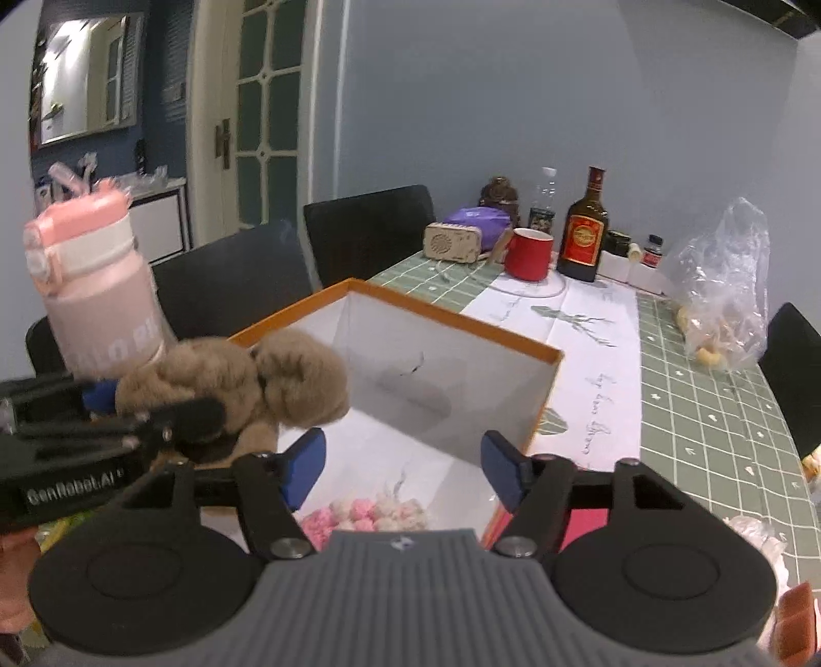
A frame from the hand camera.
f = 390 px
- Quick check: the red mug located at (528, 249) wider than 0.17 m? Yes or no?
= no
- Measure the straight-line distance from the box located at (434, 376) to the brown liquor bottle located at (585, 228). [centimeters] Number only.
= 56.4
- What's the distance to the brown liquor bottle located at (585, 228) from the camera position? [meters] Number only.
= 0.711
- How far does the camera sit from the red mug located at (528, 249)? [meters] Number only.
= 0.686
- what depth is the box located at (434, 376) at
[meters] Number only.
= 0.358
